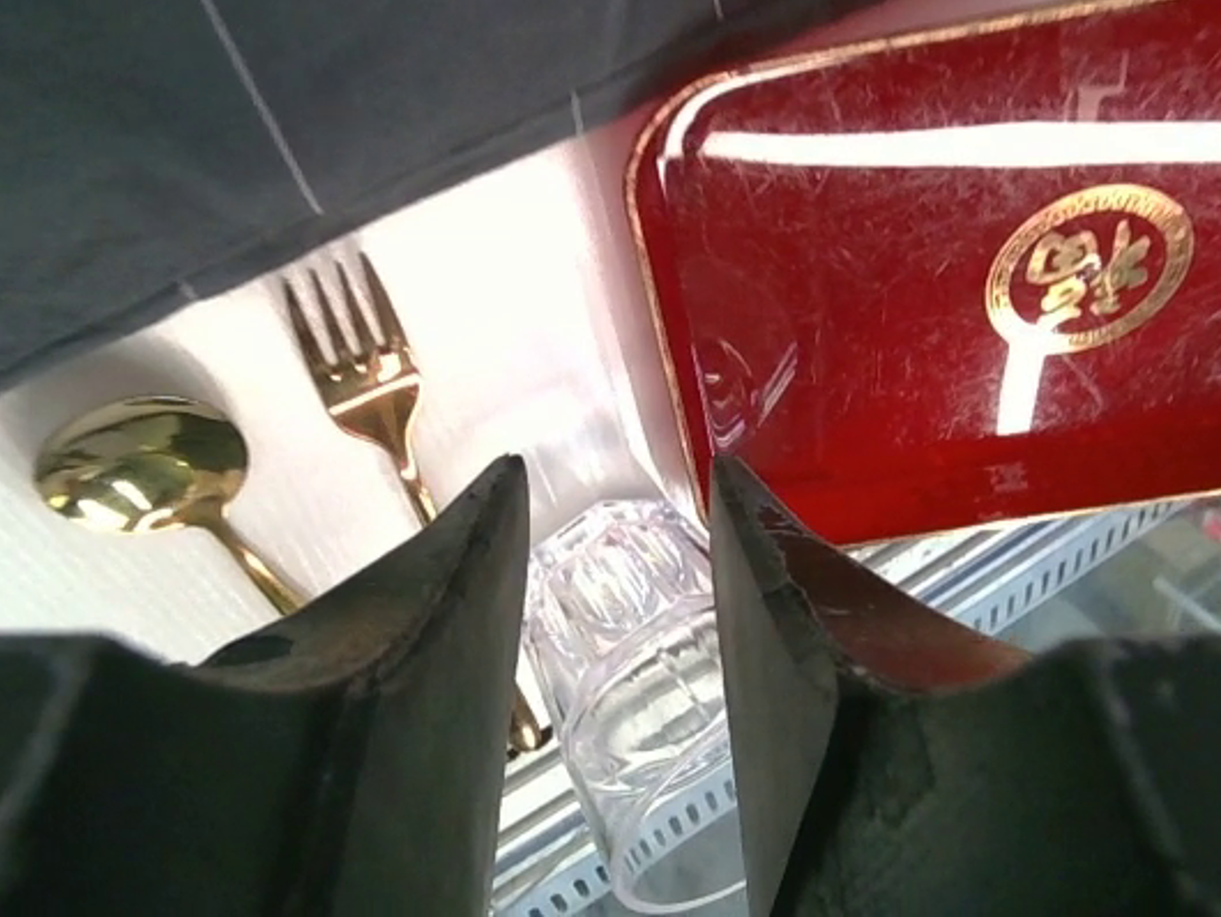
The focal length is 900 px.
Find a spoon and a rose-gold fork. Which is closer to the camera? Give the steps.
Spoon: pixel (153, 461), depth ≈ 18.9 cm
Rose-gold fork: pixel (369, 388), depth ≈ 21.9 cm
Comparison: 18.9 < 21.9
Closer: spoon
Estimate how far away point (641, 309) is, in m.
0.25
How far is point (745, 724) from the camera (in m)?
0.10
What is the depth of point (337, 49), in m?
0.17
